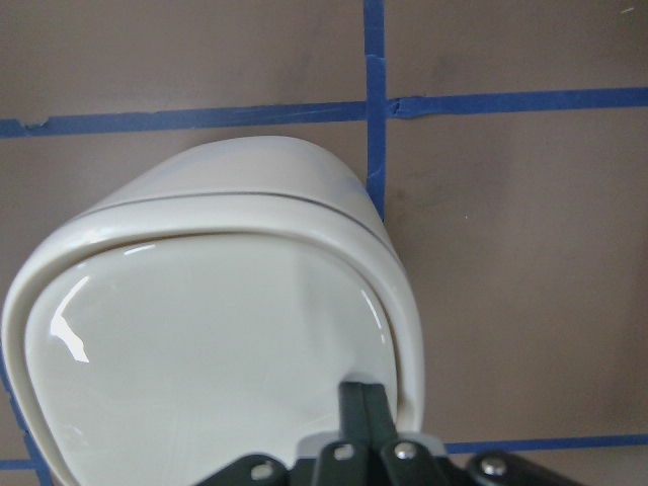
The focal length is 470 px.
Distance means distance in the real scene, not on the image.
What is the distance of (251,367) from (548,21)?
21.6 centimetres

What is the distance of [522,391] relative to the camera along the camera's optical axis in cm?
31.9

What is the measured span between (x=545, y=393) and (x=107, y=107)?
325mm

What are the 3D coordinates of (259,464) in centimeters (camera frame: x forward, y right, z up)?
(10.5, -1.6, -5.1)

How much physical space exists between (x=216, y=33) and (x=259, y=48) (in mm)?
22

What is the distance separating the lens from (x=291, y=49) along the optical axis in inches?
9.24

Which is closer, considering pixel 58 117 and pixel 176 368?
pixel 176 368

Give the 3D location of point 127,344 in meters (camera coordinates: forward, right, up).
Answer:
(0.140, -0.061, -0.031)

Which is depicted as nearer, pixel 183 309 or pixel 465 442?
pixel 183 309

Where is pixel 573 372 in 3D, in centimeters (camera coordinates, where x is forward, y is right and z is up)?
(31.3, 16.3, -8.9)

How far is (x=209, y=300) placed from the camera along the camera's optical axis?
0.136 metres

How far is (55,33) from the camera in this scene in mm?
230

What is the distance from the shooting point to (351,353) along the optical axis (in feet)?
0.473

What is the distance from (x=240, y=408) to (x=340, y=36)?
0.587 ft

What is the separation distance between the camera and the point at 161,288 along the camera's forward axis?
13.3cm

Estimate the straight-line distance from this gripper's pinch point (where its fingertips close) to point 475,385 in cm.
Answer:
18.3

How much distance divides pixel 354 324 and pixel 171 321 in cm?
5.4

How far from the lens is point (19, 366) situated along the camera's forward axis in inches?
5.71

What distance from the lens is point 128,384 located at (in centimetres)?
14.6

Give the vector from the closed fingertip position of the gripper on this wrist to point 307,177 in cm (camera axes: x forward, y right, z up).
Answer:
(4.1, -2.1, 8.7)

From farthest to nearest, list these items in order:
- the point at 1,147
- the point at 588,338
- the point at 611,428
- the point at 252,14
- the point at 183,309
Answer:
the point at 611,428 → the point at 588,338 → the point at 1,147 → the point at 252,14 → the point at 183,309

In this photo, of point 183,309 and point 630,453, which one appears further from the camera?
point 630,453

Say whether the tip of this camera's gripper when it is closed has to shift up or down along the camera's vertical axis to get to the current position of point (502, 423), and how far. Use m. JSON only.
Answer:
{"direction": "down", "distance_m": 0.070}

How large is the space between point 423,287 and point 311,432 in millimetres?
151

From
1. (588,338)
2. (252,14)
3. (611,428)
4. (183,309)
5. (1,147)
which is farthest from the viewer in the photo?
(611,428)

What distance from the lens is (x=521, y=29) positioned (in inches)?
9.15

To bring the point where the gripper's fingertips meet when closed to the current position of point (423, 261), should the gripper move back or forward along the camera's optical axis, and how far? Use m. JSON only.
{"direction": "forward", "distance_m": 0.121}
